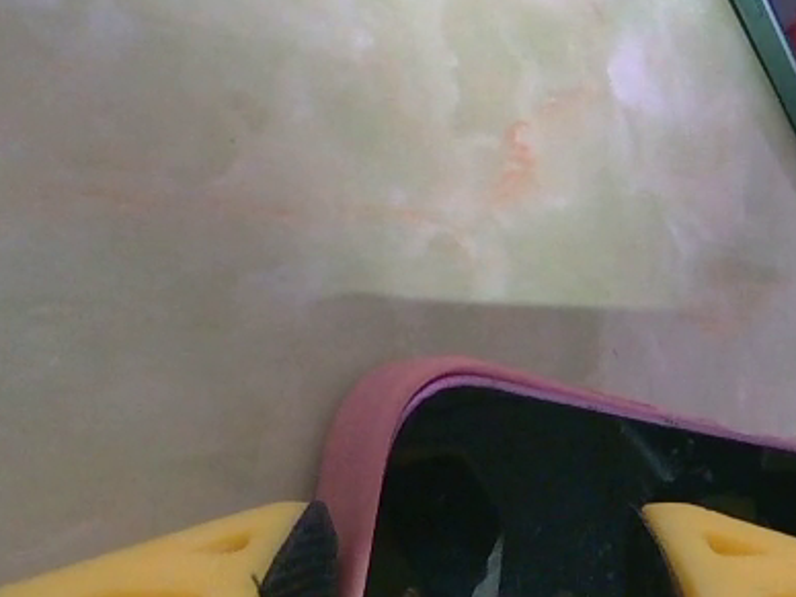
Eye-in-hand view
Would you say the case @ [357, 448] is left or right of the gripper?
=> Left
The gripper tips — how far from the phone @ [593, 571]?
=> About 33 mm
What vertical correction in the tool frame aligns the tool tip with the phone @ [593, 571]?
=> Down by 26 mm
